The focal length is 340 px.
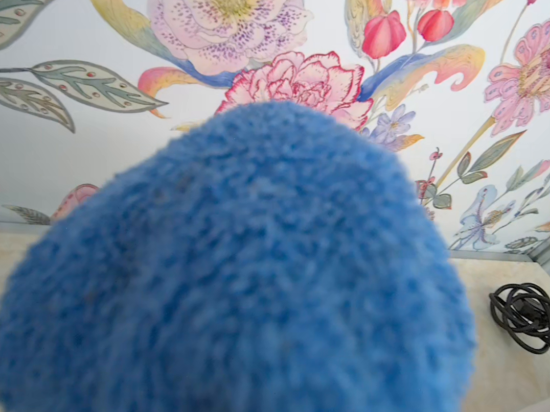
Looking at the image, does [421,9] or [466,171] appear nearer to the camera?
[421,9]

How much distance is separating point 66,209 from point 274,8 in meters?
0.26

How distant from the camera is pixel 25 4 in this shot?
0.713ft

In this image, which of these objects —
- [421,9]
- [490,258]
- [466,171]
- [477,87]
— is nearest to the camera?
[421,9]

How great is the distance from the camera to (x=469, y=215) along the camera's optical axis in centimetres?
58.0

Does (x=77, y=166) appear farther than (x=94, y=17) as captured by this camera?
Yes

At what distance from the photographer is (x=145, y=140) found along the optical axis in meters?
0.31

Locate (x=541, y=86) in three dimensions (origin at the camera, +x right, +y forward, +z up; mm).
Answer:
(328, 412, 139)

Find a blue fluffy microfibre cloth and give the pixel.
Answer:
[233,312]

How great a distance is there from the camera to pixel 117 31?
0.794ft

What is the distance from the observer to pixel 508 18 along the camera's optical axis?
32.9cm

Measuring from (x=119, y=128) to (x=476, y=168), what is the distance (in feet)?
1.53

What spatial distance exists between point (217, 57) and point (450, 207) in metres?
0.44

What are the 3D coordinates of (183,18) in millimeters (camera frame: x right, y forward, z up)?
(-66, 248, 128)

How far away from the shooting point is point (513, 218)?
0.64 metres

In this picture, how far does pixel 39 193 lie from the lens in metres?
0.31

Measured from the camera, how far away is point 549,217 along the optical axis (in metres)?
0.70

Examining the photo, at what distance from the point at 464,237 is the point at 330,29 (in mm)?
503
